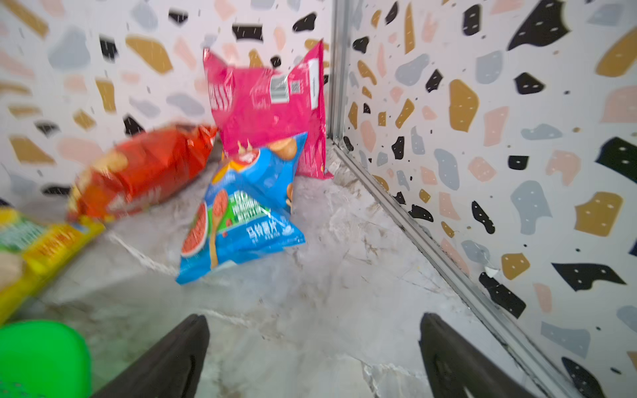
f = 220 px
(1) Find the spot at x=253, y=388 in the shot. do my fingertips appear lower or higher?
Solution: higher
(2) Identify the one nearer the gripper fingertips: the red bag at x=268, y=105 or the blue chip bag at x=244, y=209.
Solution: blue chip bag
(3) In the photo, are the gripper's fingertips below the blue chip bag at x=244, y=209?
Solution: yes
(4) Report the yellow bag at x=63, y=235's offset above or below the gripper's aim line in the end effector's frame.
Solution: 83 mm down
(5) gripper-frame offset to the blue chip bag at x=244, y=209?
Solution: 81 mm left / 37 mm down / 158 mm forward
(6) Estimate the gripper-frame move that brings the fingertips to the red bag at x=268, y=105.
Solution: 74 mm left / 52 mm up / 309 mm forward
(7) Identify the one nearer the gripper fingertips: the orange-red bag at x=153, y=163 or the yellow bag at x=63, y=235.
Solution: orange-red bag
